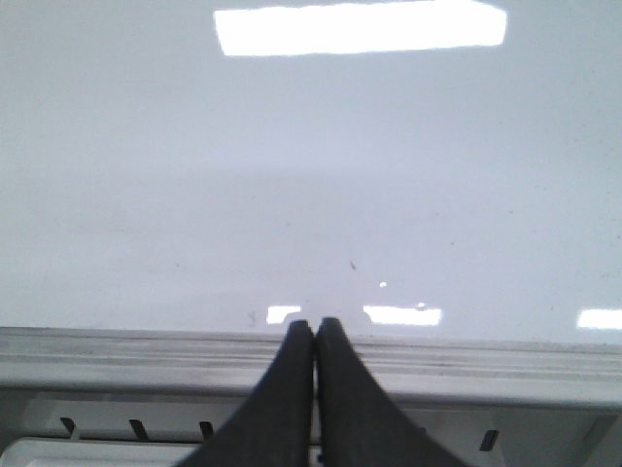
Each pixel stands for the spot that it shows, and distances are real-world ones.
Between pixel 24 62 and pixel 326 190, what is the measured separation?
12.3cm

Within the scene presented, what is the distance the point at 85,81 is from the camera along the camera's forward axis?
0.584ft

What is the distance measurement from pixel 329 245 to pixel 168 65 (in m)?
0.09

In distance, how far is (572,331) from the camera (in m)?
0.16

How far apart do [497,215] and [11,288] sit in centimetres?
17.5

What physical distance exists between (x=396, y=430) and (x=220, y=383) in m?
0.10

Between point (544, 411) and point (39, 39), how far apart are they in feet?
0.73

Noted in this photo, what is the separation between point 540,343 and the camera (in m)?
0.16

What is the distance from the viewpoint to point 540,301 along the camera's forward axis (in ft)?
0.54

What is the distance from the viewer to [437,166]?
6.72 inches

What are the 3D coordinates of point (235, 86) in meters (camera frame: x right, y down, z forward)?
(-0.029, -0.051, 0.176)

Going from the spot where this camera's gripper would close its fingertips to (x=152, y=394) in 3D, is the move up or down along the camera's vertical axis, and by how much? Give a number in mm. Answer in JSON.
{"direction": "down", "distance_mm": 26}

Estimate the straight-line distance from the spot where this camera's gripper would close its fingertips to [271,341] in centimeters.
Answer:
5.0

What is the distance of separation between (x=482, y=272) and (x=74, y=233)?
14.6 cm

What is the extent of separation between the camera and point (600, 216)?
167mm

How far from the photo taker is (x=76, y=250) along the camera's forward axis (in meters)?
0.17

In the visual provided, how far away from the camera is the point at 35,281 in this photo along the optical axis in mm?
172

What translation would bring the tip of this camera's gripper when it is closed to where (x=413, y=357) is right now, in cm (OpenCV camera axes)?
(3.3, 1.3, 4.4)

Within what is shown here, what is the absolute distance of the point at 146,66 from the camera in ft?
0.58

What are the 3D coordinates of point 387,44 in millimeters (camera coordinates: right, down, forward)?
(27, -66, 176)

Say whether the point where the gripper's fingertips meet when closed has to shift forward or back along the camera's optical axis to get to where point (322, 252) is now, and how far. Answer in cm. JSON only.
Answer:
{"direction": "forward", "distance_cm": 5.2}

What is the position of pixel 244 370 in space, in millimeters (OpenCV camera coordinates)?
(-24, 49, 161)
